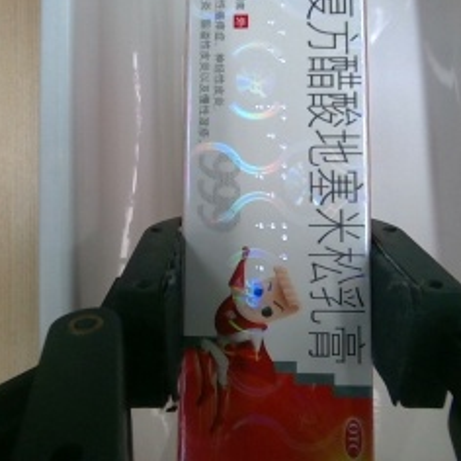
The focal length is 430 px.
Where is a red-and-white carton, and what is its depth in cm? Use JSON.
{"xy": [280, 235], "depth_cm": 9.1}
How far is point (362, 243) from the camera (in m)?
0.090
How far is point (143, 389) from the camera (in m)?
0.076
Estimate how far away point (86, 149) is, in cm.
22.1
